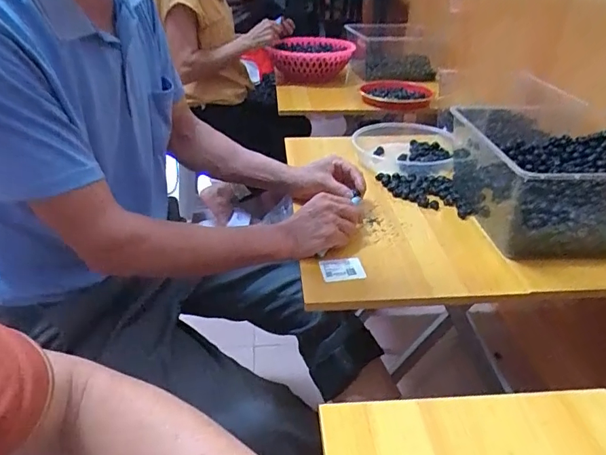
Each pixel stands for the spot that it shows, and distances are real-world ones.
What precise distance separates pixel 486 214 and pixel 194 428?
2.000 ft

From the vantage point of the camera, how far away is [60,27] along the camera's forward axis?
0.534 meters

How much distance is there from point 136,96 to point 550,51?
2.638 ft

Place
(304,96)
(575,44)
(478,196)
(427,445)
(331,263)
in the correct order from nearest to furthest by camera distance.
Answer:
(427,445) → (331,263) → (478,196) → (575,44) → (304,96)

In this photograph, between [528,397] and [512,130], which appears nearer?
[528,397]

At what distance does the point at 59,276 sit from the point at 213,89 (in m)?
0.956

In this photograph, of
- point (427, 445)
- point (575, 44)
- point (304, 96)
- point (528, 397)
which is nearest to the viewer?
point (427, 445)

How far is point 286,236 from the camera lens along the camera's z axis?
672mm

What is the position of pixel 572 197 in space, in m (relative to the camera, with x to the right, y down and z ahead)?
(0.437, -0.048, 0.764)

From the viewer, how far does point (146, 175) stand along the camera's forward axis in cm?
83.7

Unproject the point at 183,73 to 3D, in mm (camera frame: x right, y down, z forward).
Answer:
(-356, -460, 1403)

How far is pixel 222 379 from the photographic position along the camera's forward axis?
672 mm

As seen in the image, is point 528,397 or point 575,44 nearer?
point 528,397

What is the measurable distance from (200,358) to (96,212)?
0.942 feet

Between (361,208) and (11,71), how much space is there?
546 millimetres

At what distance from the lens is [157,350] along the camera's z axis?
723 mm

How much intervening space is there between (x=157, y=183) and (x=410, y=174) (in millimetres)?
474

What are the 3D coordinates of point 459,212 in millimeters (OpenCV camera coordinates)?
(267, -25, 804)

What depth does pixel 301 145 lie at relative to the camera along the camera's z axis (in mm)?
1116

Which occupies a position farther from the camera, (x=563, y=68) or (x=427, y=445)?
(x=563, y=68)

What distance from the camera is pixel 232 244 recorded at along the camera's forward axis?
2.046ft

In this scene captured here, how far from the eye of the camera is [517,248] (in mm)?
680

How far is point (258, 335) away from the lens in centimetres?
116.7
